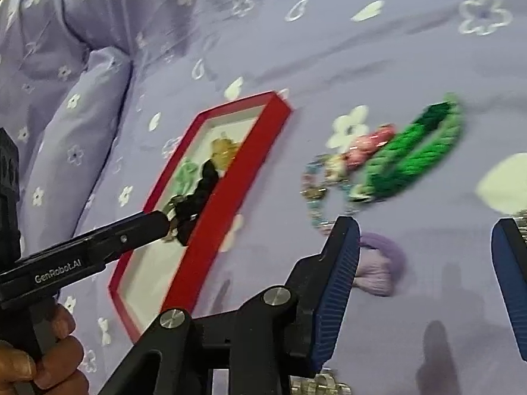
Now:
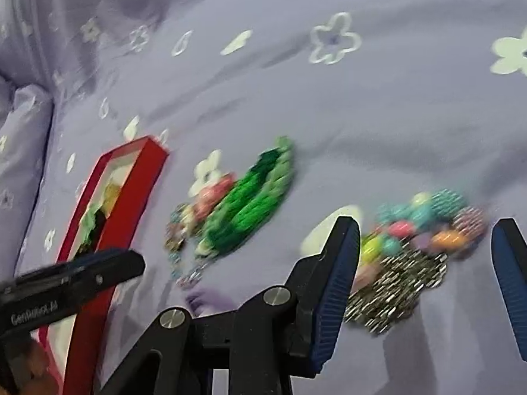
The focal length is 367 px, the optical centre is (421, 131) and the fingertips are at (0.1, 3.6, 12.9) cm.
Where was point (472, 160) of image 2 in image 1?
out of view
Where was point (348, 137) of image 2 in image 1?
[518, 96]
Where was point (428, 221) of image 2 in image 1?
out of view
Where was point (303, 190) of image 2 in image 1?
[475, 139]
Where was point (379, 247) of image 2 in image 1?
out of view
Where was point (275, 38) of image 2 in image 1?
[418, 9]
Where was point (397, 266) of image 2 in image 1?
out of view
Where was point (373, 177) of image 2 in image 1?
out of view
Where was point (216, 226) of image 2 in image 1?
[380, 171]
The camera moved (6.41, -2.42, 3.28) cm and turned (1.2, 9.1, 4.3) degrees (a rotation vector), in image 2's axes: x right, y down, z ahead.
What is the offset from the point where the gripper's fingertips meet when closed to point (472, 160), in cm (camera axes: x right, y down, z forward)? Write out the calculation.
In image 1: out of view, so can't triangulate
Estimated depth ≈ 16.5 cm
Right of the camera = (x - centre x) · depth / focal length = (472 - 421) · 16.5 / 367 = 2.3 cm
Down from the camera = (y - centre y) · depth / focal length = (160 - 131) · 16.5 / 367 = 1.3 cm
From the fingertips = (right, down, depth) - fingertips = (2.3, 1.3, 16.5) - (0.1, 3.6, 12.9) = (2.2, -2.3, 3.6) cm
If I closed now, would that point be between the fingertips? no
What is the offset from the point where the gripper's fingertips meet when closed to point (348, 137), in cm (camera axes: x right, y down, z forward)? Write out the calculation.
In image 1: (518, 96)
Lens distortion: small
With the camera's turn undone = (518, 96) rotated by (-1.2, -9.1, -4.3) degrees = (455, 100)
Shift in x = 455 - 348 = 107 px
Pixels from centre = 455 - 421 = 34 px
Depth = (focal length · move right - pixels from centre · move ahead) / shift = (367 · 6.41 - 34 · 3.28) / 107 = (2352.47 - 111.52) / 107 = 2240.95 / 107 = 20.9 cm
Right of the camera = (x - centre x) · depth / focal length = (348 - 421) · 20.9 / 367 = -4.2 cm
Down from the camera = (y - centre y) · depth / focal length = (137 - 131) · 20.9 / 367 = 0.3 cm
From the fingertips = (right, down, depth) - fingertips = (-4.2, 0.3, 20.9) - (0.1, 3.6, 12.9) = (-4.3, -3.3, 8.0) cm
If I closed now, would that point be between the fingertips? no
